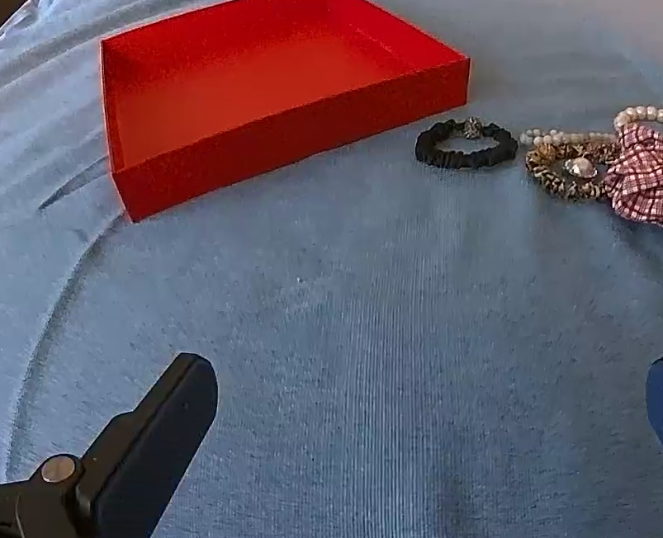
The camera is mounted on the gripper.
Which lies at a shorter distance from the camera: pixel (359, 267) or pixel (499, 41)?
pixel (359, 267)

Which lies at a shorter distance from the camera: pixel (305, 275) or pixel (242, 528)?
pixel (242, 528)

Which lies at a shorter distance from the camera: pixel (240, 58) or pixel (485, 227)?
pixel (485, 227)

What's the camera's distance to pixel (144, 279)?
249 mm

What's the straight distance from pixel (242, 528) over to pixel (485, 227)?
179 mm

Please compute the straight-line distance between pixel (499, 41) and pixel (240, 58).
229 mm

